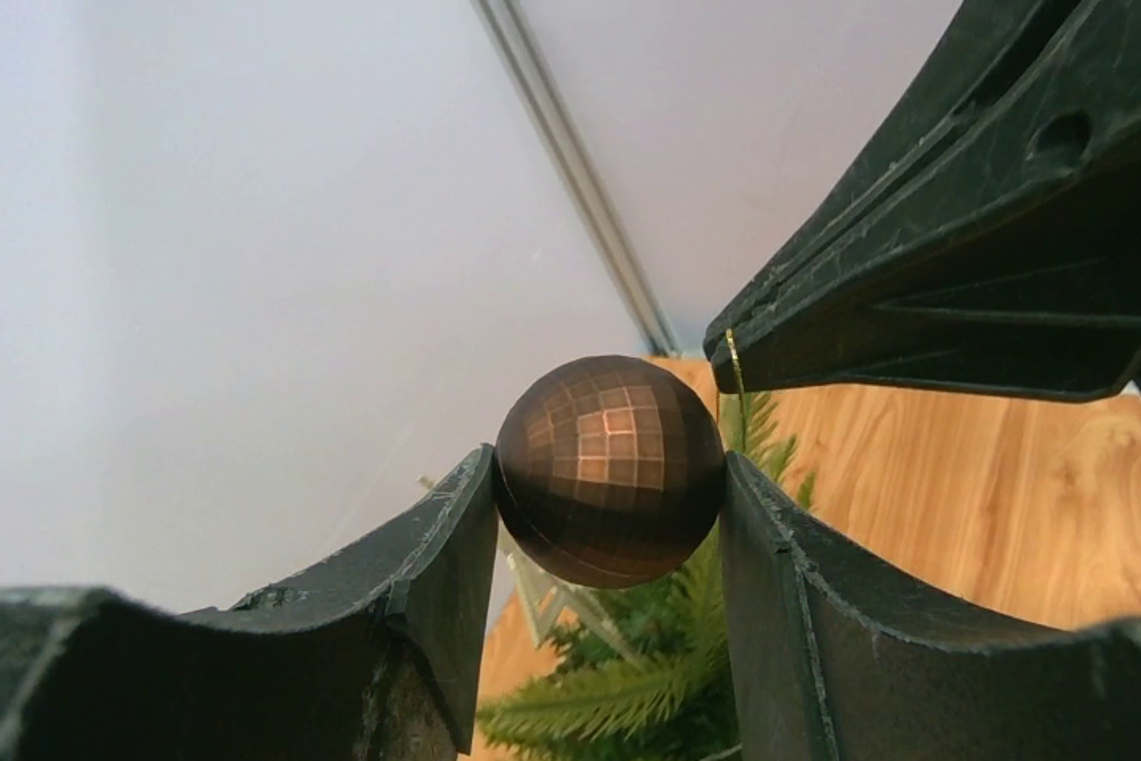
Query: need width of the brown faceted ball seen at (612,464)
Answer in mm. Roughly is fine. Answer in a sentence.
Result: The true width of the brown faceted ball seen at (612,464) is 42 mm.
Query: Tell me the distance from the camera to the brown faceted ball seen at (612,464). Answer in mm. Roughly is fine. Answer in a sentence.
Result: The z-distance from the camera to the brown faceted ball seen at (612,464) is 122 mm.
